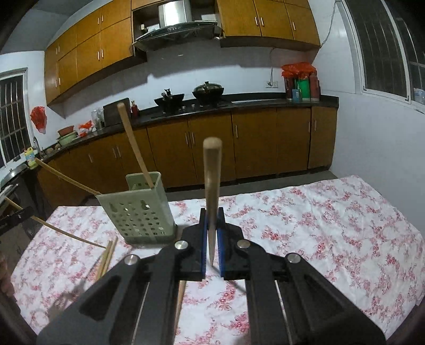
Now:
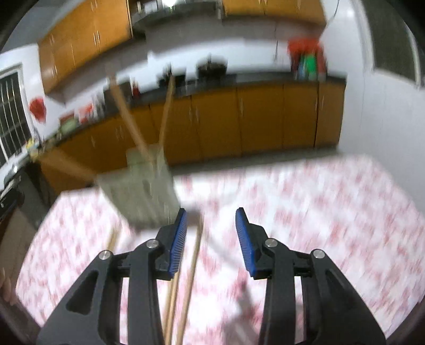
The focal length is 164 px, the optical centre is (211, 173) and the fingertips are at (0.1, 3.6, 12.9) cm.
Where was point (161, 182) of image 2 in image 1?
[158, 203]
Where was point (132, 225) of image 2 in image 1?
[127, 241]
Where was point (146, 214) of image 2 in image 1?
[142, 231]
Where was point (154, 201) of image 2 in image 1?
[150, 219]
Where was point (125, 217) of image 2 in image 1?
[121, 232]
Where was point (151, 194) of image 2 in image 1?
[147, 213]
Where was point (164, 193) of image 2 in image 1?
[160, 213]
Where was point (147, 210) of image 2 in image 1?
[143, 227]
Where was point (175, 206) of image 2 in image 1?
[170, 224]
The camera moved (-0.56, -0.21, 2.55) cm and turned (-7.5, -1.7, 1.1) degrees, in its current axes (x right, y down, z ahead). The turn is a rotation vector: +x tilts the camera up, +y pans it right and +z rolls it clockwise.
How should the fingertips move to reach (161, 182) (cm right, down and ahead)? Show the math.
Same point in image 1: (158, 203)
Lens distortion: small
Corrected for the turn = (158, 203) rotated by (7.5, 1.7, -1.1) degrees = (164, 182)
Disparity in x = 164 - 161 = 3 px, too small to triangulate
Depth ≈ 24.3 cm
Right of the camera ≈ -7.6 cm
Down from the camera ≈ 1.5 cm
Offset = (right, down, depth) - fingertips = (-7.6, 1.5, 24.3) - (0.1, 3.6, 12.9) = (-7.7, -2.1, 11.4) cm
Is that point where the fingertips would close? no
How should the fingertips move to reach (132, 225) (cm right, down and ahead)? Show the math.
Same point in image 1: (127, 241)
Lens distortion: too large to triangulate
Depth ≈ 31.1 cm
Right of the camera ≈ -17.2 cm
Down from the camera ≈ 11.4 cm
Offset = (right, down, depth) - fingertips = (-17.2, 11.4, 31.1) - (0.1, 3.6, 12.9) = (-17.3, 7.8, 18.2) cm
Is that point where the fingertips would close? no
